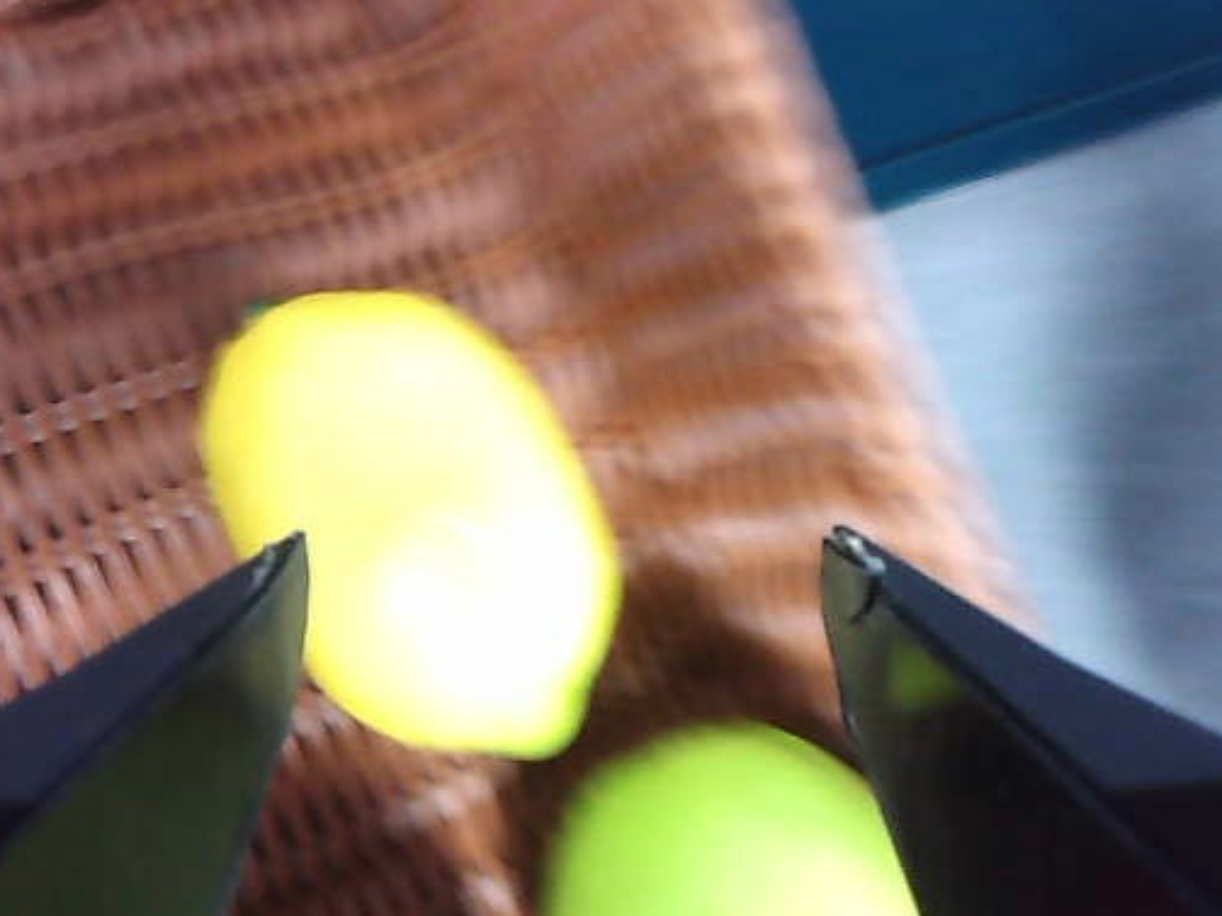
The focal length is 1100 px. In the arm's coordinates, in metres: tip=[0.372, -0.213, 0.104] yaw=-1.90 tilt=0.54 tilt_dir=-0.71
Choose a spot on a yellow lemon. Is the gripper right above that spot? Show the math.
Yellow lemon: pixel (416, 523)
Going straight down, the gripper lands at: (523, 553)
Offset right in the image ≈ -0.016 m
Offset up in the image ≈ 0.005 m
Image right, in the arm's axes = (cos(yaw), sin(yaw)) = (cos(-1.90), sin(-1.90)) = (-0.323, -0.946)
Image up, in the arm's axes = (-sin(yaw), cos(yaw)) = (0.946, -0.323)
Move = offset right · image right + offset up · image up = -0.016 · (-0.323, -0.946) + 0.005 · (0.946, -0.323) = (0.010, 0.014) m
New position = tip + move = (0.372, -0.213) + (0.010, 0.014) = (0.382, -0.199) m
Distance to move = √(0.010² + 0.014²) = 0.017 m
Lined up (within 0.02 m)? 0.017 < 0.02, so yes
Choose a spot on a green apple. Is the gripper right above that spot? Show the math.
Green apple: pixel (734, 832)
Going straight down, the gripper lands at: (523, 553)
Offset right in the image ≈ 0.032 m
Offset up in the image ≈ -0.040 m
Image right, in the arm's axes = (cos(yaw), sin(yaw)) = (cos(-1.90), sin(-1.90)) = (-0.323, -0.946)
Image up, in the arm's axes = (-sin(yaw), cos(yaw)) = (0.946, -0.323)
Move = offset right · image right + offset up · image up = 0.032 · (-0.323, -0.946) + (-0.040) · (0.946, -0.323) = (-0.048, -0.017) m
New position = tip + move = (0.372, -0.213) + (-0.048, -0.017) = (0.324, -0.230) m
Distance to move = √((-0.048)² + (-0.017)²) = 0.051 m
Lined up (within 0.02 m)? 0.051 ≥ 0.02, so no
